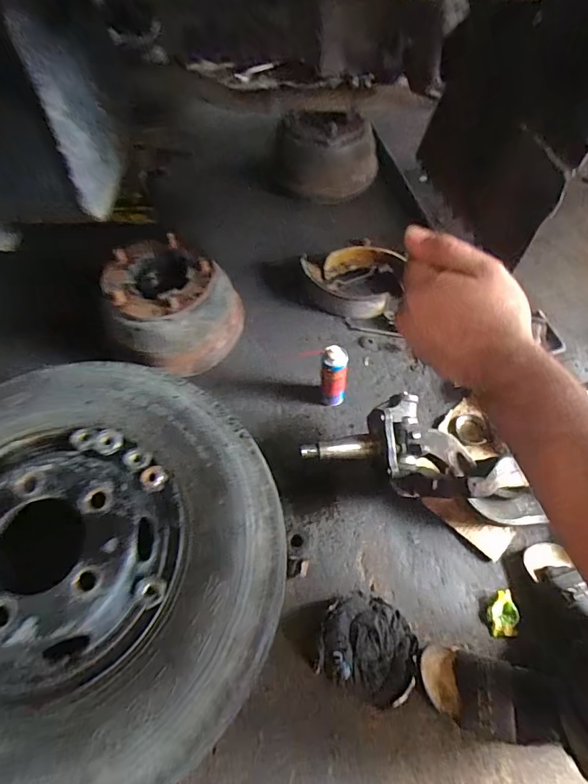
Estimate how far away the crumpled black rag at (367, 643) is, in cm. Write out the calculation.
Edge pixels: (373, 593), (373, 705)
Real span ≈ 19.1 cm
Apparent span = 705 − 593 = 112 px
Focal length ≈ 460 px
Depth = focal length × real span ÷ apparent span = 460 × 19.1 ÷ 112 = 78.4 cm
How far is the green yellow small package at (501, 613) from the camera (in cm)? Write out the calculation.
Edge pixels: (503, 590), (503, 638)
Real span ≈ 8.7 cm
Apparent span = 638 − 590 = 48 px
Depth = focal length × real span ÷ apparent span = 460 × 8.7 ÷ 48 = 83.4 cm
